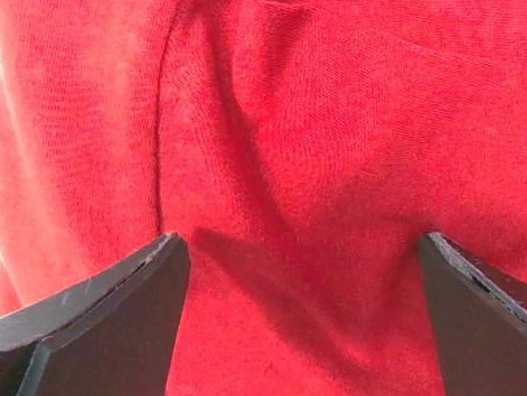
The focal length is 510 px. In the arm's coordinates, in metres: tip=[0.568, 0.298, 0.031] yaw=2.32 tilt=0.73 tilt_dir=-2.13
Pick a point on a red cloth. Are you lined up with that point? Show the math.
Red cloth: at (262, 64)
Where the gripper would land if lowered vertically: (301, 241)
Gap right in the picture ~ -0.009 m
Gap up in the picture ~ 0.049 m
Picture right, in the arm's axes = (cos(yaw), sin(yaw)) = (cos(2.32), sin(2.32)) = (-0.681, 0.732)
Picture up, in the arm's axes = (-sin(yaw), cos(yaw)) = (-0.732, -0.681)
Move = gap right * picture right + gap up * picture up = -0.009 * (-0.681, 0.732) + 0.049 * (-0.732, -0.681) = (-0.030, -0.040) m
Target = tip + move = (0.568, 0.298) + (-0.030, -0.040) = (0.538, 0.258) m
Distance to move = sqrt((-0.030)**2 + (-0.040)**2) = 0.050 m
Lined up (within 0.02 m)? 0.050 >= 0.02, so no
